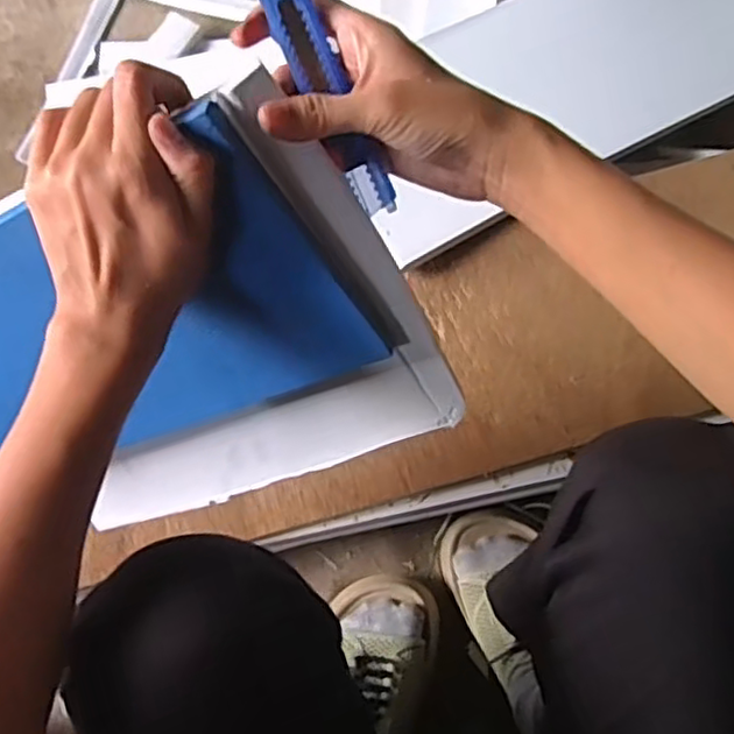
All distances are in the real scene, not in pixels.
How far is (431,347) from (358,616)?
34.0cm

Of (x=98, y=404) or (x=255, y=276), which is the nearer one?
(x=98, y=404)

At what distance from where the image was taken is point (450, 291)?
0.682m

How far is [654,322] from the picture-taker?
0.333 metres

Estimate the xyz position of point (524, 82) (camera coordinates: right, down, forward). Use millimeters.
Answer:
(184, -331, 879)

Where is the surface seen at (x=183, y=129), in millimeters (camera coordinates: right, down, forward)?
(-73, -95, 307)

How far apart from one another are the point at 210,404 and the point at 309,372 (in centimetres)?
7.5

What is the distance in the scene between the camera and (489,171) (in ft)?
1.106

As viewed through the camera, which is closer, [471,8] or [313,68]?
[313,68]

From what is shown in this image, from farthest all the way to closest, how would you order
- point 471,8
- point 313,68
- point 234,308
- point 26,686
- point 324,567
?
point 471,8 → point 324,567 → point 234,308 → point 313,68 → point 26,686

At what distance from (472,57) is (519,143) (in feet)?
1.889

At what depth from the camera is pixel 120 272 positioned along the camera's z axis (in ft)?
1.065

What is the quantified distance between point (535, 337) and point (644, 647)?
0.338 metres

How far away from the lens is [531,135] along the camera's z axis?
0.325 m

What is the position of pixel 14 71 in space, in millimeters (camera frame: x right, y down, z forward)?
(-404, -339, 886)

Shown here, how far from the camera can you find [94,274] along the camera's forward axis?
1.071 feet

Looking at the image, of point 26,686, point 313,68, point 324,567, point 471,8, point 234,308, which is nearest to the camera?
point 26,686

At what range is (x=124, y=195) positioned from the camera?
1.007ft

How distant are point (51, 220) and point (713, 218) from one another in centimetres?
58.9

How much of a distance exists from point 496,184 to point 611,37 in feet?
2.145

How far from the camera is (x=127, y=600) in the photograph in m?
0.339

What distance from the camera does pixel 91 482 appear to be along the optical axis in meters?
0.330
